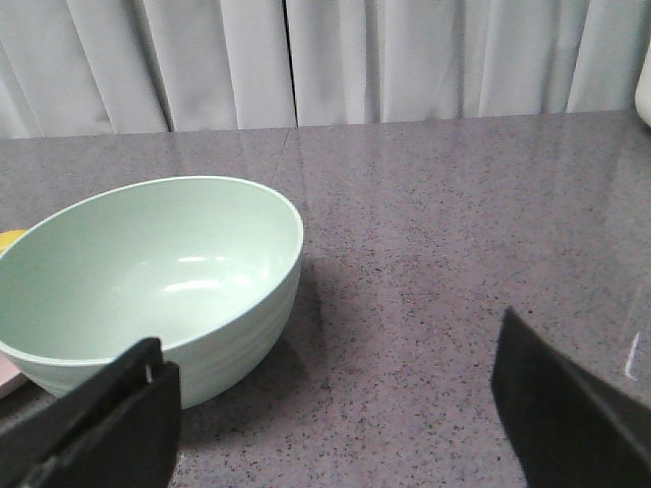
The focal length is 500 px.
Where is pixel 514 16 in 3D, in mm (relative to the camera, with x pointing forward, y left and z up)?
(648, -246, 276)

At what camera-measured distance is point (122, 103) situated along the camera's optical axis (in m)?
0.745

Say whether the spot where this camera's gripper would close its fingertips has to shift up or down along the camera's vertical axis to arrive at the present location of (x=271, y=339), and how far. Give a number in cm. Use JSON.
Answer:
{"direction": "down", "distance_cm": 3.2}

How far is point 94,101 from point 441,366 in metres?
0.651

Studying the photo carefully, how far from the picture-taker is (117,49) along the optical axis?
700 millimetres

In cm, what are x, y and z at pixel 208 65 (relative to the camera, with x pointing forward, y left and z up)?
(71.3, 16.2, 23.6)

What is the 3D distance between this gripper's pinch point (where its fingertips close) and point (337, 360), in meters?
0.247

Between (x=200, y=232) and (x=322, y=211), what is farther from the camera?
(x=322, y=211)

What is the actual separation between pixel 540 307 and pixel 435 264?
0.302ft

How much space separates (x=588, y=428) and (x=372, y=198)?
0.476 metres

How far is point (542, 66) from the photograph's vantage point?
0.681 metres

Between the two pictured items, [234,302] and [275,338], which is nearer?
[275,338]

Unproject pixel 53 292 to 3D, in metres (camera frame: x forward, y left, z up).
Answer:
(0.355, 0.189, -0.042)

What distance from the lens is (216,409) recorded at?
32.9 centimetres

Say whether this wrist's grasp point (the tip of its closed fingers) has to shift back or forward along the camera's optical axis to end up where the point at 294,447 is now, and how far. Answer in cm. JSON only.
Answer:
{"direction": "forward", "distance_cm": 18.5}

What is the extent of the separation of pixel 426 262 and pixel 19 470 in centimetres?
40.1

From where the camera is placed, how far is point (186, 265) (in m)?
0.415

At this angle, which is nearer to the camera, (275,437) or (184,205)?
(275,437)

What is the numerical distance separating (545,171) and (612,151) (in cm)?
9.8

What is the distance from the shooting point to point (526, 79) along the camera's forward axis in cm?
69.2

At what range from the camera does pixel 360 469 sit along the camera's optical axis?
28.7 centimetres

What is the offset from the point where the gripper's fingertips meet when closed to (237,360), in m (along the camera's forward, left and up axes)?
(0.165, 0.051, -0.040)

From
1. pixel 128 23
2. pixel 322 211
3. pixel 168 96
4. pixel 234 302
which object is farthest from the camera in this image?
pixel 168 96

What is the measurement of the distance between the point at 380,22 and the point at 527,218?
33.9 centimetres

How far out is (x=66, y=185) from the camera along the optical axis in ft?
2.083

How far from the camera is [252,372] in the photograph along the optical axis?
35.3 centimetres

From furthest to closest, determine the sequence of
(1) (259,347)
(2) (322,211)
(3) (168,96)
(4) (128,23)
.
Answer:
(3) (168,96) → (4) (128,23) → (2) (322,211) → (1) (259,347)
